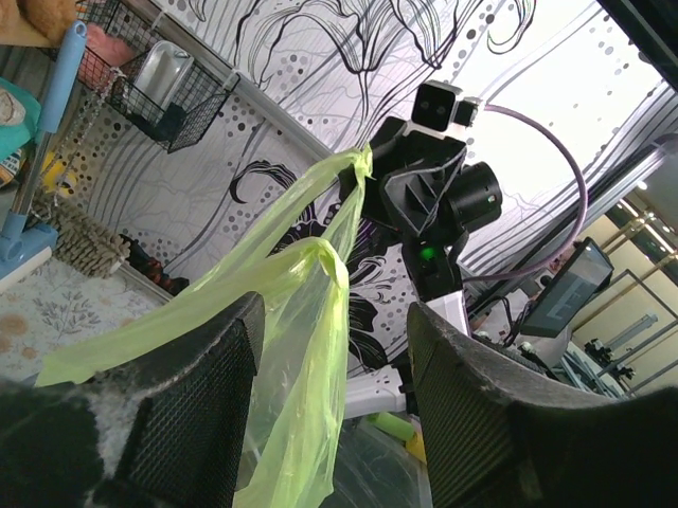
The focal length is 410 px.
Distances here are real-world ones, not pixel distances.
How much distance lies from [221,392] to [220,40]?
0.820 metres

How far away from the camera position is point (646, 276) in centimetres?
428.2

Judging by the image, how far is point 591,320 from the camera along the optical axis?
457.6 cm

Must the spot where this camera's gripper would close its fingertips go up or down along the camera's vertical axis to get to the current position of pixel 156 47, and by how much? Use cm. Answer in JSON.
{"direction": "up", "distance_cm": 35.4}

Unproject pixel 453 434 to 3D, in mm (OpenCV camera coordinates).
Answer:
(25, 37, 87)

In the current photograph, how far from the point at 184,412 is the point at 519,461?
0.186 ft

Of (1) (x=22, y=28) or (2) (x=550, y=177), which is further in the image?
(2) (x=550, y=177)

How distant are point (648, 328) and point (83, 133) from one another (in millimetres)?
5267

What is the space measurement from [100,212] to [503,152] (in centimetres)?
87.9

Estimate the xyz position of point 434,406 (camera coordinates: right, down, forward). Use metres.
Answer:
(0.024, 0.037, 0.104)

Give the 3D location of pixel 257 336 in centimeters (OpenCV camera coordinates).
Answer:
(-2.7, 2.5, 13.8)

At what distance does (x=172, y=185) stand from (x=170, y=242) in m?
0.136

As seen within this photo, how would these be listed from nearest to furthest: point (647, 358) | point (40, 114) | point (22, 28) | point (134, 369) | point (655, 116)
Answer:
point (134, 369) → point (22, 28) → point (40, 114) → point (655, 116) → point (647, 358)

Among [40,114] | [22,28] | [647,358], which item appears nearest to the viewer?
[22,28]

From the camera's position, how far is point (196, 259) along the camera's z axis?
95.4 centimetres

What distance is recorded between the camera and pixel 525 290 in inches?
34.35

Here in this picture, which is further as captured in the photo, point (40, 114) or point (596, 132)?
point (596, 132)

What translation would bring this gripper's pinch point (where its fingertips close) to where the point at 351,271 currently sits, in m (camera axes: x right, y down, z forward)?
(0.029, 0.008, 0.775)

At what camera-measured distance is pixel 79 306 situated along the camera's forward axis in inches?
28.84

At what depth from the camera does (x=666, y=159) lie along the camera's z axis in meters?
0.749

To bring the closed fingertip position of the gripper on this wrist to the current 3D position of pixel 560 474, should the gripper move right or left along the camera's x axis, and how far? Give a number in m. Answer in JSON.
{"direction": "right", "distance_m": 0.030}

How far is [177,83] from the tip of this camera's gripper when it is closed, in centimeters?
66.1

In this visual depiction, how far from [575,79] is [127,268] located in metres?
0.939

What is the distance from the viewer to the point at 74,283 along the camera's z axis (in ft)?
2.492

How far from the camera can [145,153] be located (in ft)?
2.844

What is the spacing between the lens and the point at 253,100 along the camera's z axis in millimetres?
780
